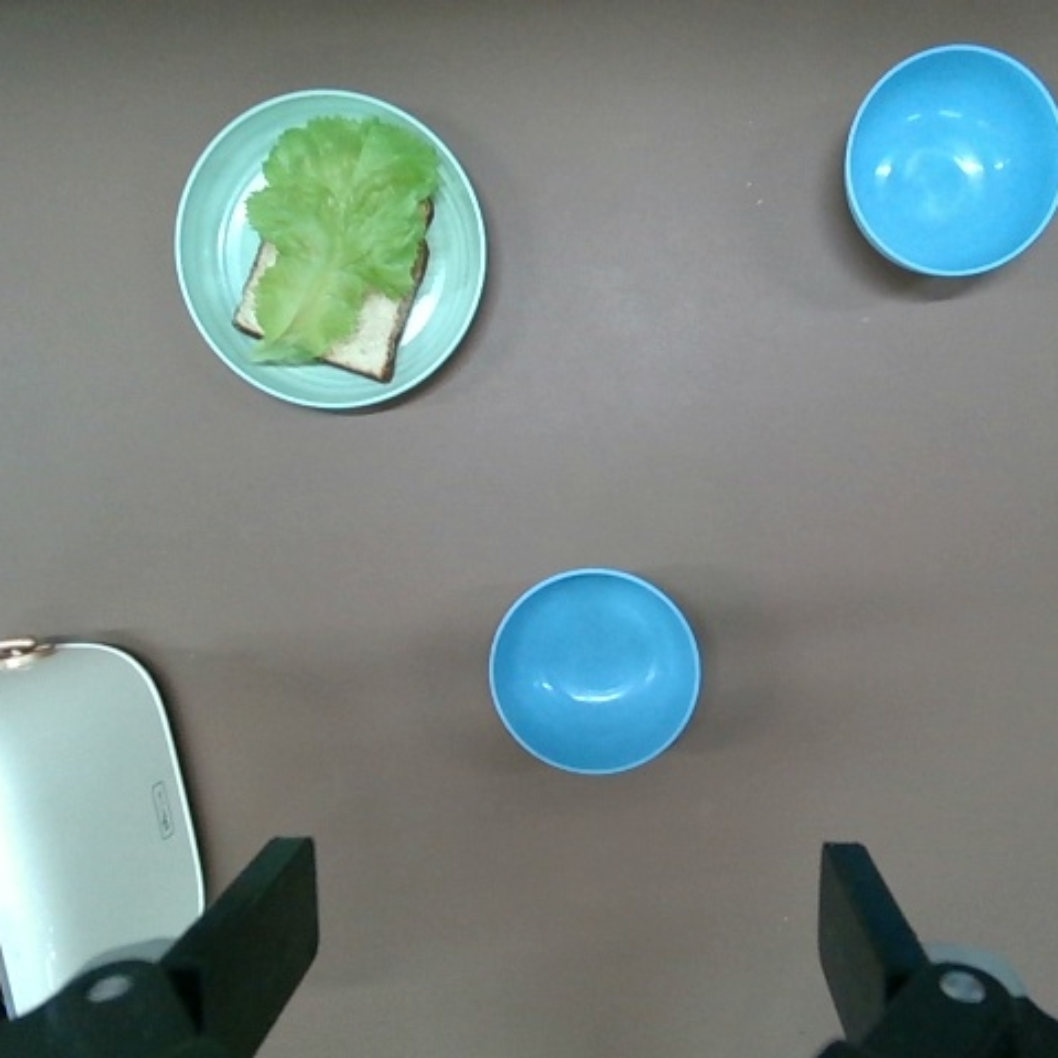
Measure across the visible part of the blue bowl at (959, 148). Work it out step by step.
Actual size ~ 13.2 cm
Edge pixels: (956, 45), (956, 274)
Apparent size = 274 - 45 = 229 px
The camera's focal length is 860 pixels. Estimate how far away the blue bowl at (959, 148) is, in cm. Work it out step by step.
Distance = focal length * actual size / apparent size = 860 * 13.2 / 229 = 49.6 cm
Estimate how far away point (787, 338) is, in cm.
56.7
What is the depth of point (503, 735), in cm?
60.2
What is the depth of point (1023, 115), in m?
0.518
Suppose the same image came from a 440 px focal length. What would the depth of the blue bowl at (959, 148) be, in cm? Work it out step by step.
Distance = focal length * actual size / apparent size = 440 * 13.2 / 229 = 25.4 cm
